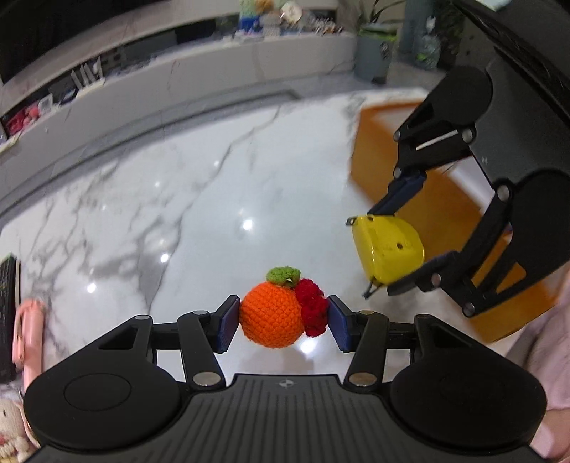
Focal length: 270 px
the orange box at 377,150 z-depth ... 27 centimetres
distance from camera to the white marble table at 177,213 ... 32 centimetres
depth to the crocheted orange ball ... 13 centimetres
grey bin in view ... yes
